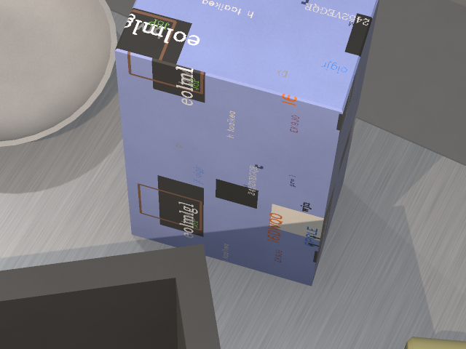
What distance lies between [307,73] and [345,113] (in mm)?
23

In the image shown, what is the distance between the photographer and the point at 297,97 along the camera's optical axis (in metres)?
0.524

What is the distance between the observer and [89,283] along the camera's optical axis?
18.81 inches

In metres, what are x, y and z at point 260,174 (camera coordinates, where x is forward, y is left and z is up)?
(0.584, -0.012, 0.000)

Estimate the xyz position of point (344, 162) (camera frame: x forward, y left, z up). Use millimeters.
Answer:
(648, -52, 6)

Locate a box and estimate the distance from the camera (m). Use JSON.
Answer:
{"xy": [241, 123], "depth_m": 0.552}

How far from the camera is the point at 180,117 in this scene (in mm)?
562

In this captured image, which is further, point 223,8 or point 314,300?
point 314,300

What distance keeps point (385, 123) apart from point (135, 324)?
1.084m

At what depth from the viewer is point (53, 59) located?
0.718m

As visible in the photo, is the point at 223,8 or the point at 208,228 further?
the point at 208,228

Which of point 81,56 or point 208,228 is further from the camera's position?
point 81,56

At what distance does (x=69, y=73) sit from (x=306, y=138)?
0.675 feet

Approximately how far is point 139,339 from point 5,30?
259mm

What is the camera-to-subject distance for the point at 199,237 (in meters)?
0.655

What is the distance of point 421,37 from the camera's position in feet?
5.334

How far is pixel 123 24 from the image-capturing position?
2.412 ft

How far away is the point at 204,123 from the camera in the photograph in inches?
22.07
